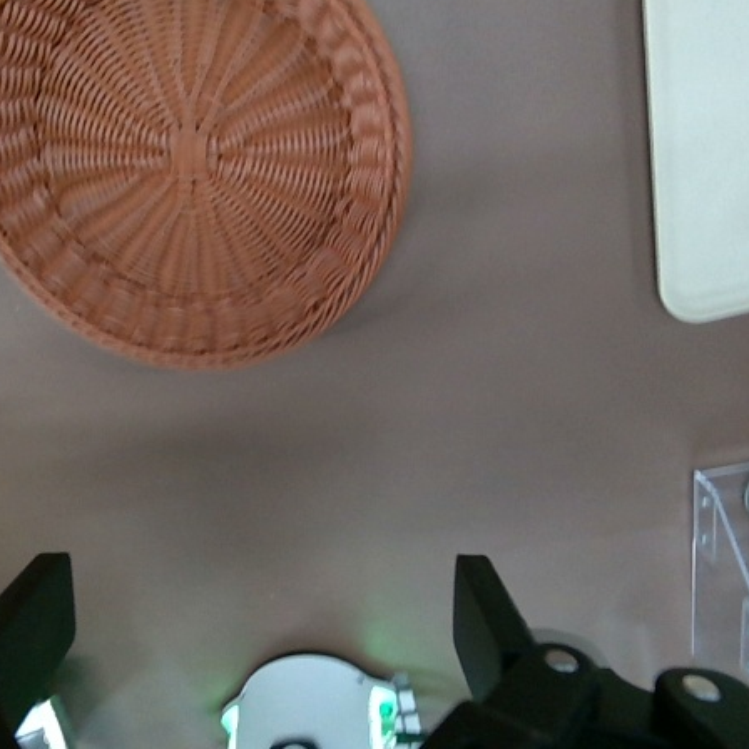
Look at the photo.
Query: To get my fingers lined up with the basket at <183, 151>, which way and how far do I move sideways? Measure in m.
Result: 0.079 m to the left, approximately.
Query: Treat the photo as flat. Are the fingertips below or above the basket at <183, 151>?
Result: The fingertips appear below the basket at <183, 151> in the photo.
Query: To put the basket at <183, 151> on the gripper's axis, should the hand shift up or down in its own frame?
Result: Shift up.
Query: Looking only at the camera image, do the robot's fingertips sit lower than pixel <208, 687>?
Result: No.
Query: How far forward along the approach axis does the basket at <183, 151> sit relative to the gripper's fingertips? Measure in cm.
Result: 31.6 cm along the approach axis.
